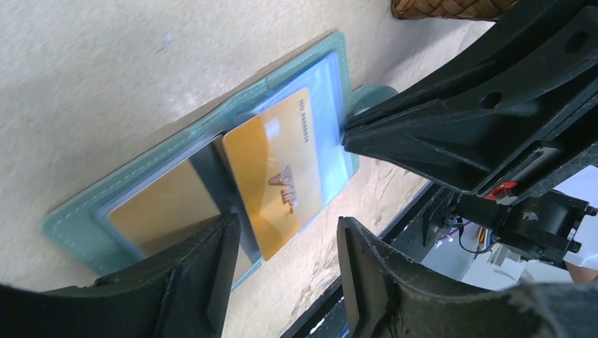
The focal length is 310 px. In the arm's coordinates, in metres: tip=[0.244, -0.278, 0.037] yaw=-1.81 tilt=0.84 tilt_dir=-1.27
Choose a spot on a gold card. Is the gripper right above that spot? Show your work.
Gold card: at (271, 144)
Spot straight below the gripper: (263, 204)
Error right in the picture ≈ 0.007 m
Error up in the picture ≈ 0.031 m
Picture right, in the arm's axes = (cos(yaw), sin(yaw)) = (cos(-1.81), sin(-1.81)) = (-0.237, -0.972)
Picture up, in the arm's axes = (-sin(yaw), cos(yaw)) = (0.972, -0.237)
Move = error right × picture right + error up × picture up = 0.007 × (-0.237, -0.972) + 0.031 × (0.972, -0.237) = (0.028, -0.014) m
Target = tip + move = (0.244, -0.278) + (0.028, -0.014) = (0.272, -0.292) m
Length of the move = √(0.028² + (-0.014)²) = 0.031 m
Lined up (within 0.02 m)? 0.031 ≥ 0.02, so no
